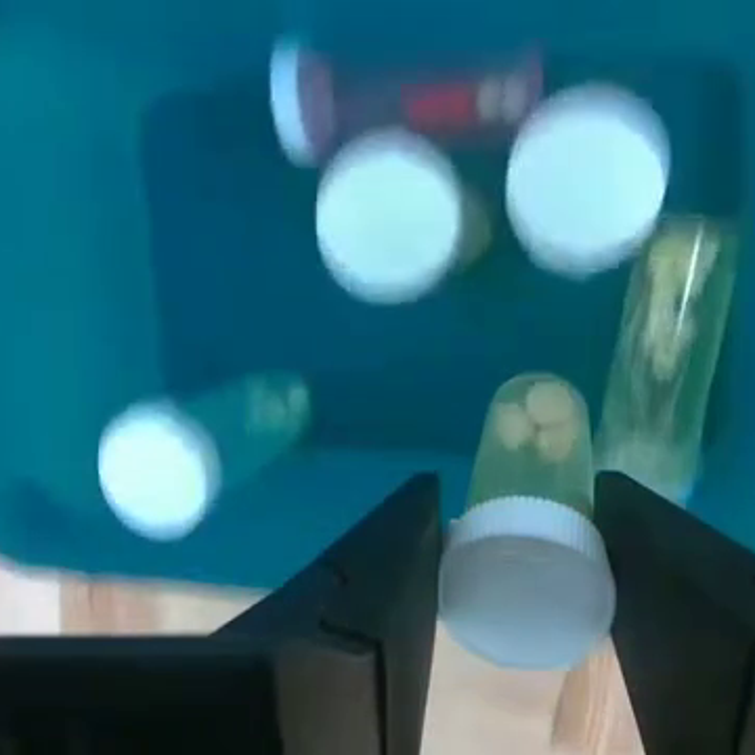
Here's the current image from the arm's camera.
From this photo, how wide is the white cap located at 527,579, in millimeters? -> ~22 millimeters
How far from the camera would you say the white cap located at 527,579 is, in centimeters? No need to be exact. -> ~9 centimeters
